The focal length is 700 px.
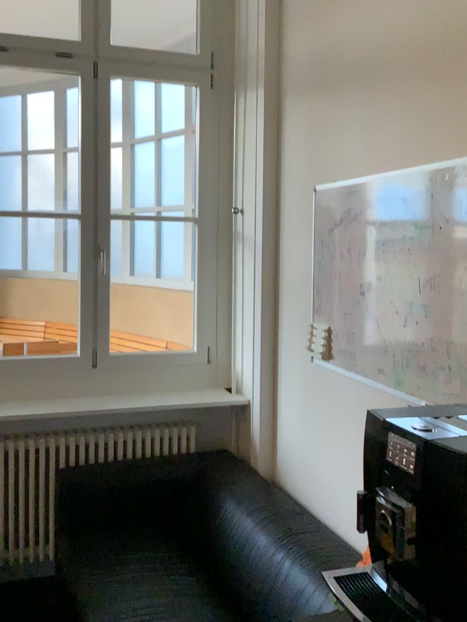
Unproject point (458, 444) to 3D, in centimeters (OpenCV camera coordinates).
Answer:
(38, 22, 118)

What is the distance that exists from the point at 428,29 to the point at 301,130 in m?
0.97

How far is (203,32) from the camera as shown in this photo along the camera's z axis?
370 centimetres

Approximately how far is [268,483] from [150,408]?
76cm

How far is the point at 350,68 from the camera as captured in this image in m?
2.42

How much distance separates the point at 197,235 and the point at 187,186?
0.92ft

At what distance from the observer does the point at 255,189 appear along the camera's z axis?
3.22m

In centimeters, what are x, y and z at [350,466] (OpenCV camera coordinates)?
(40, 54, 242)

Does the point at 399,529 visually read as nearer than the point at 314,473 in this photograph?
Yes

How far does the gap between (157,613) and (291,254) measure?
149 cm

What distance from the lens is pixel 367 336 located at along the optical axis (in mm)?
2354

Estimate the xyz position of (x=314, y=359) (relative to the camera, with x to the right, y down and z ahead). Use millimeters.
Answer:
(326, 193, 2809)

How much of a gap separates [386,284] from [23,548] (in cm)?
230

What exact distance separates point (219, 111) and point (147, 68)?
44 cm

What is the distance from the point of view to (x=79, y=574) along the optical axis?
2.70 metres

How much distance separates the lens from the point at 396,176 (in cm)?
211

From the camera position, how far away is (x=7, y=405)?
3318mm

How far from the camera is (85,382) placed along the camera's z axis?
356 centimetres

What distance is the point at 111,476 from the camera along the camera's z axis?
329 centimetres
